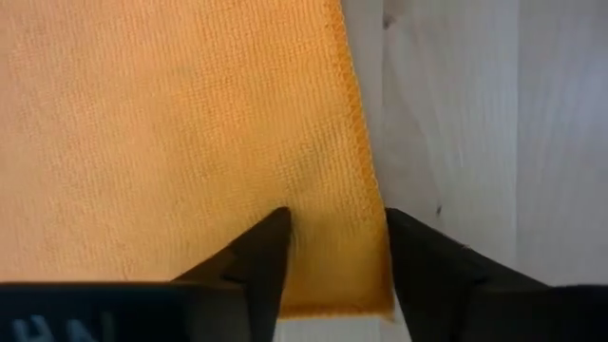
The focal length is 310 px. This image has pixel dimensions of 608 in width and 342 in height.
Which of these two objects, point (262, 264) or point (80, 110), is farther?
point (80, 110)

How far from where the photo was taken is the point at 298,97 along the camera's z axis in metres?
0.10

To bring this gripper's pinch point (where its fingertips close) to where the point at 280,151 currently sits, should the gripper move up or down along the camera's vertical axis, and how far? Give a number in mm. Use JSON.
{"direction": "up", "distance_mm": 26}

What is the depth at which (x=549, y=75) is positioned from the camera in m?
0.10

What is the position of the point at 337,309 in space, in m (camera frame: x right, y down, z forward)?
(0.010, 0.043, 0.098)

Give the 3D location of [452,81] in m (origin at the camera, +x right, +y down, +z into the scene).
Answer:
(0.046, -0.030, 0.097)

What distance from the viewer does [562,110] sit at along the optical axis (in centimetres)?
9.5

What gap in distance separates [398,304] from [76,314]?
0.284 ft

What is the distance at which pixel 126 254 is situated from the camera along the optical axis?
0.10m

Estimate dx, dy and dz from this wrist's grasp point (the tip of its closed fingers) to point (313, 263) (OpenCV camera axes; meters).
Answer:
(-0.008, 0.010, -0.011)

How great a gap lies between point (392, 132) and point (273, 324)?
67mm

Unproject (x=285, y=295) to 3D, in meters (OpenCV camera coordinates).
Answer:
(-0.007, 0.040, 0.100)

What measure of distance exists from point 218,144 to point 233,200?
1.9 centimetres

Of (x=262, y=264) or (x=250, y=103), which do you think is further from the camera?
(x=250, y=103)

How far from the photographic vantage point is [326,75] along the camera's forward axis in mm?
95

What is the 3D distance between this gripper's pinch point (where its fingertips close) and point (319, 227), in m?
0.01

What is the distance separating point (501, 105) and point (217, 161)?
92 mm

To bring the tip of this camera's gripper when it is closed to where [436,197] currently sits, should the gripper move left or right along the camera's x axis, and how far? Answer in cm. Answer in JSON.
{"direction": "right", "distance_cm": 3.2}

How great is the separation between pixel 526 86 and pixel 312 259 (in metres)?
0.09

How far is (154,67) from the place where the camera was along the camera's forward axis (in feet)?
0.34

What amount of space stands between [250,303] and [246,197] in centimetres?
4.4

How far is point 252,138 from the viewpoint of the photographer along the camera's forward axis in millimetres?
98

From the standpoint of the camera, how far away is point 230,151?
0.10 metres

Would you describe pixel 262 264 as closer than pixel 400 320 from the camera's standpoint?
Yes

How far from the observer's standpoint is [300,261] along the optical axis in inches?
3.90
